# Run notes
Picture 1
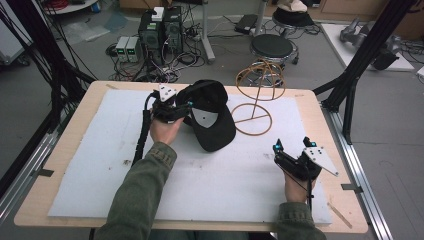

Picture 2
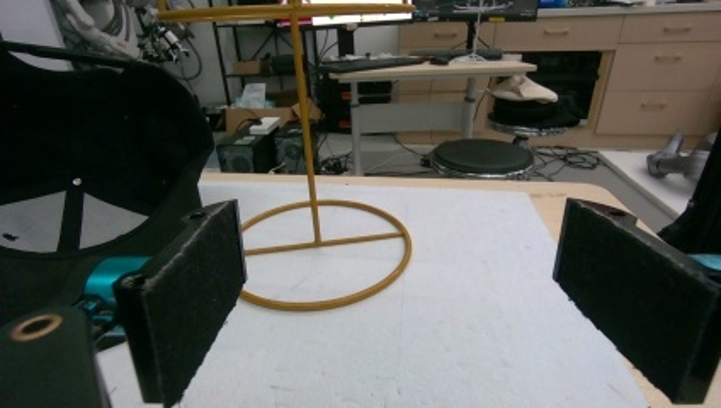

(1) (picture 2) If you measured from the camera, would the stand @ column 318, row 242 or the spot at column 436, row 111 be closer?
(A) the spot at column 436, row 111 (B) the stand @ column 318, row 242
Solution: B
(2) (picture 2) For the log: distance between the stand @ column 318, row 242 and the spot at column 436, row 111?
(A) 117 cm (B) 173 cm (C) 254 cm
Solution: B
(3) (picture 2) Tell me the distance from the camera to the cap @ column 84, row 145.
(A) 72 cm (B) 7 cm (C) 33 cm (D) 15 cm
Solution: C
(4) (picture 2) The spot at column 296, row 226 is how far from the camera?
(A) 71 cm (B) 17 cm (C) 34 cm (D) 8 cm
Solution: C
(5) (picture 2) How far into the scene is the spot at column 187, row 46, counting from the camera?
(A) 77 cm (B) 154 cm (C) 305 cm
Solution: C
